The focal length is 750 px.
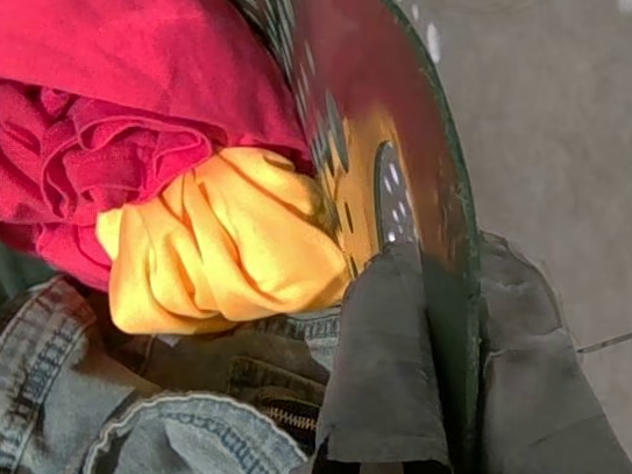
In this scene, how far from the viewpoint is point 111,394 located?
0.257 meters

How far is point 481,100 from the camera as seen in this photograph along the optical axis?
441 millimetres

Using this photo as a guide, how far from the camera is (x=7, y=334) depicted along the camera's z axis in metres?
0.261

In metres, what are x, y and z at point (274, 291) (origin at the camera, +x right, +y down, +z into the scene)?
(-0.016, 0.021, 0.294)

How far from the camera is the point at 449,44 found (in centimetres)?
44.2

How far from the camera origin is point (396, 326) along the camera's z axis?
0.349 ft

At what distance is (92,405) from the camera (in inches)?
10.10

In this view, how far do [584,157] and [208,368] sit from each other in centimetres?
26.0

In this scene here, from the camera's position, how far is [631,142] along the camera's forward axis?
43.1cm

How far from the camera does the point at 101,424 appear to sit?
0.256 meters

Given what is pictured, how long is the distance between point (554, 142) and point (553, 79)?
0.119ft

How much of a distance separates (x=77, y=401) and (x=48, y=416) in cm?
1.1

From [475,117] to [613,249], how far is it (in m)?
0.116

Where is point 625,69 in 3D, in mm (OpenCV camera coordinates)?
(180, -98, 428)
